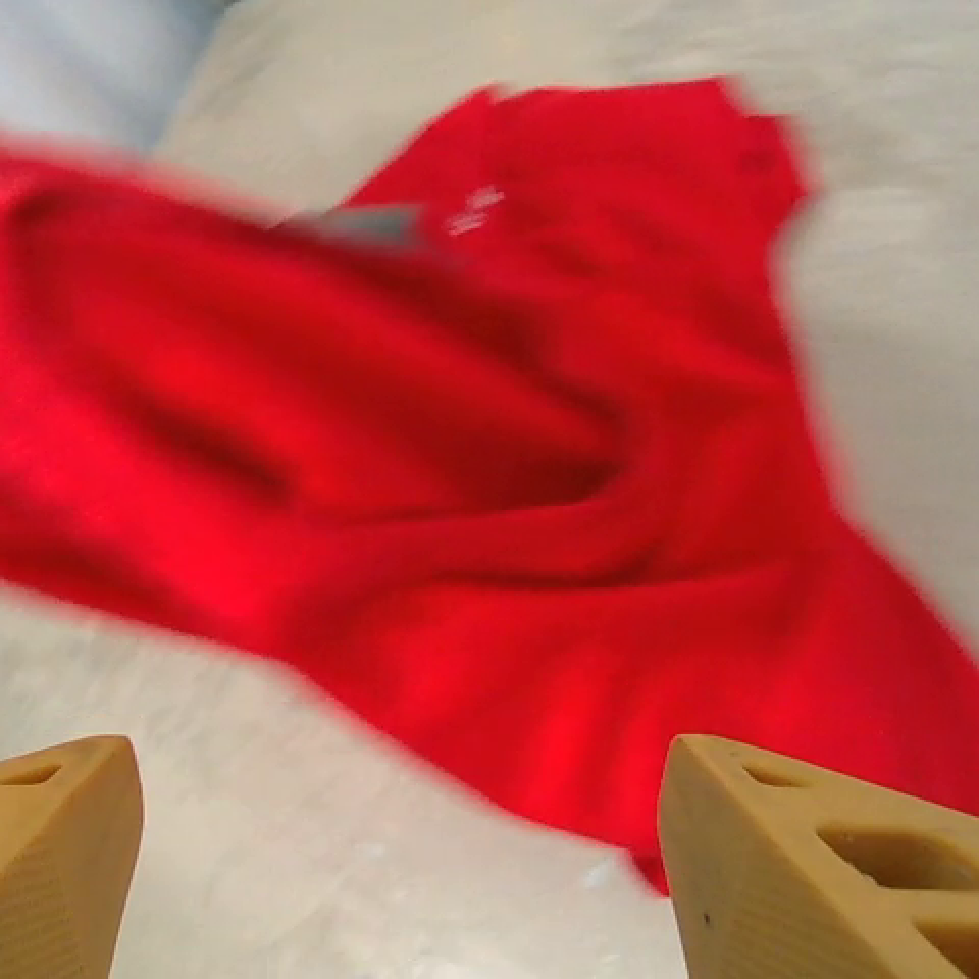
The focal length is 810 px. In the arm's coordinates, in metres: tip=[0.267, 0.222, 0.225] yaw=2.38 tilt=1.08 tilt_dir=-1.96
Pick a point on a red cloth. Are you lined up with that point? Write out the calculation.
Red cloth: at (170, 474)
Going straight down, the gripper lands at: (790, 862)
Gap right in the picture ≈ -0.072 m
Gap up in the picture ≈ 0.070 m
Picture right, in the arm's axes = (cos(yaw), sin(yaw)) = (cos(2.38), sin(2.38)) = (-0.724, 0.690)
Picture up, in the arm's axes = (-sin(yaw), cos(yaw)) = (-0.690, -0.724)
Move = gap right · picture right + gap up · picture up = -0.072 · (-0.724, 0.690) + 0.070 · (-0.690, -0.724) = (0.004, -0.100) m
Goal = tip + move = (0.267, 0.222) + (0.004, -0.100) = (0.271, 0.122) m
Distance to move = √(0.004² + (-0.100)²) = 0.100 m
Lined up (within 0.02 m)? 0.100 ≥ 0.02, so no
